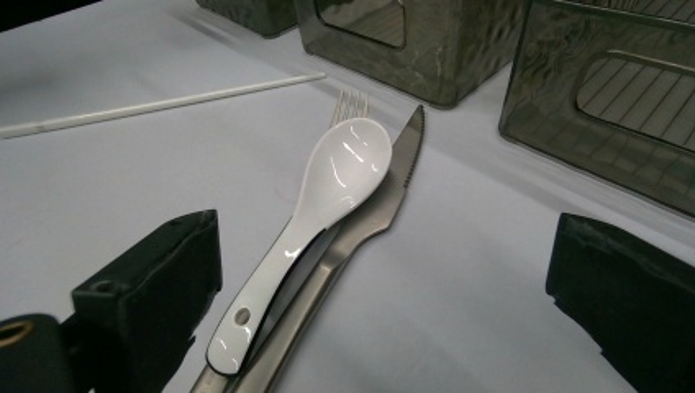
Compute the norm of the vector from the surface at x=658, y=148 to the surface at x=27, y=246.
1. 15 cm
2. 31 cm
2
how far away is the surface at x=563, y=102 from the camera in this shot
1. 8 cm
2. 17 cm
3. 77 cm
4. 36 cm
2
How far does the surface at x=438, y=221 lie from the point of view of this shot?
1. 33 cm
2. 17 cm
2
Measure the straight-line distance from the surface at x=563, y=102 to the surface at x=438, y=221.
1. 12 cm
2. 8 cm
2
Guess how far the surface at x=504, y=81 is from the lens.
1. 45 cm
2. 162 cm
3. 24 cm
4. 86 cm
3
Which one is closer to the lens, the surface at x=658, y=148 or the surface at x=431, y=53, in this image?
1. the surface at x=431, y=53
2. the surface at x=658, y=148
2
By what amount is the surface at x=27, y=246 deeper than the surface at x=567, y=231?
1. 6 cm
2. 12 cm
2
